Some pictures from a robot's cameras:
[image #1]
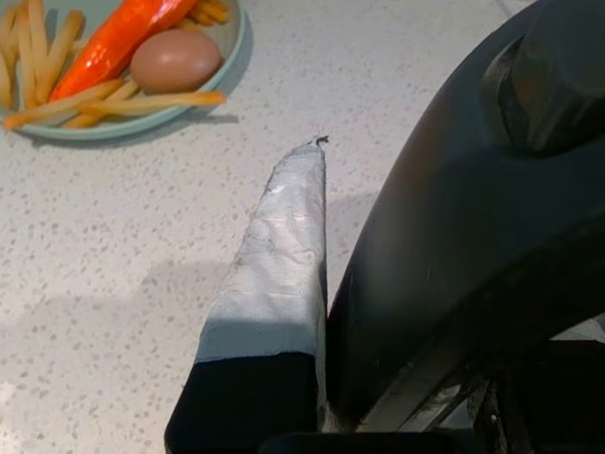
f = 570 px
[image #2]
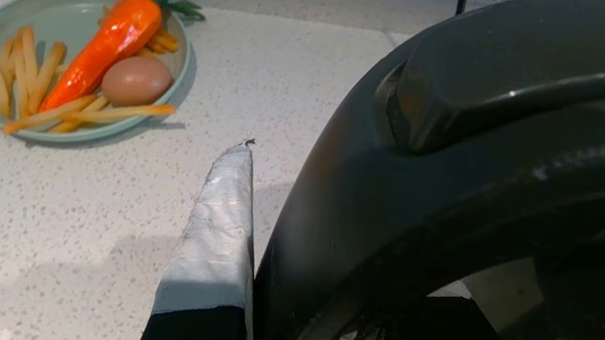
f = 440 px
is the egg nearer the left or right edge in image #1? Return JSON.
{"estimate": "left"}

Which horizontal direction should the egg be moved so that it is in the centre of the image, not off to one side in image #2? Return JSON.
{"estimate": "right"}

